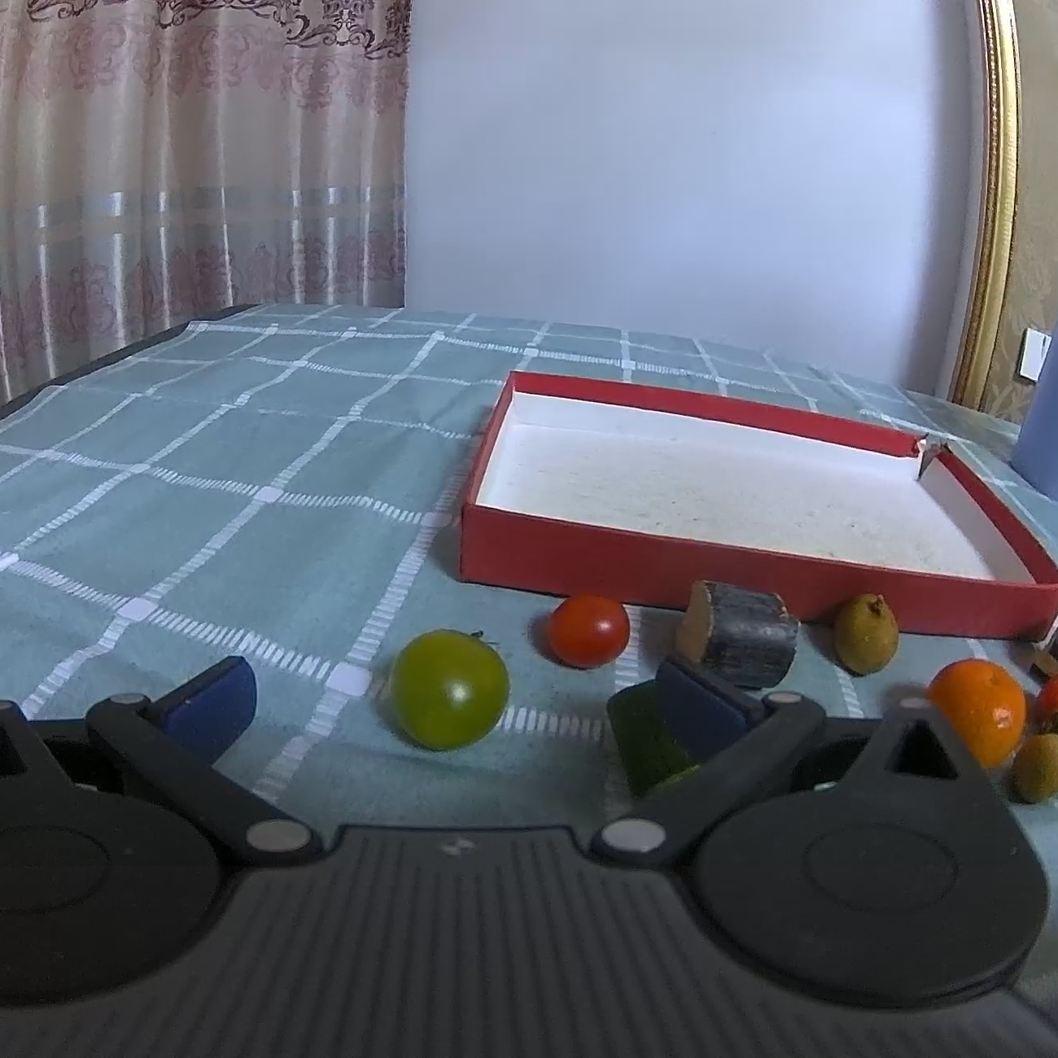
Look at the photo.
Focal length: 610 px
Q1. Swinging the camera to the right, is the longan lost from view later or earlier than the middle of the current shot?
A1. later

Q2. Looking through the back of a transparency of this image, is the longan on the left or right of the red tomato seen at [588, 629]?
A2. left

